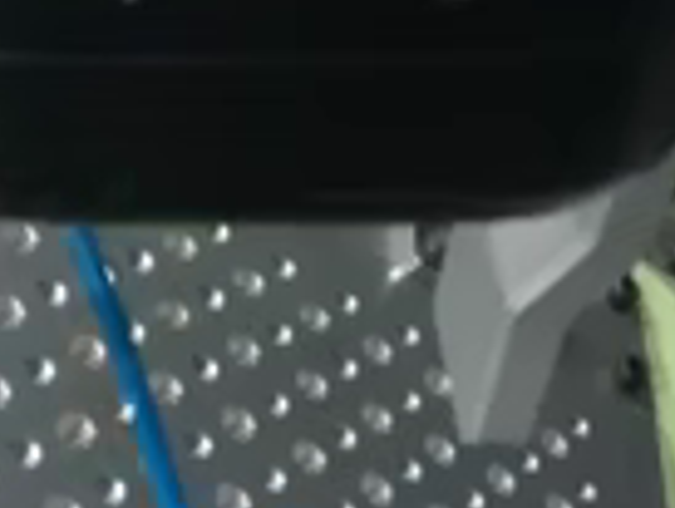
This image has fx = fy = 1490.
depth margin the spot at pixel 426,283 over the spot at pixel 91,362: 92 millimeters.
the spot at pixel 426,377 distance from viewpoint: 377 millimeters.
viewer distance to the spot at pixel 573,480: 396 millimeters.
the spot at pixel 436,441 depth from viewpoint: 368 millimeters.
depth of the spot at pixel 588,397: 420 millimeters.
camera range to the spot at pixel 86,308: 310 millimeters.
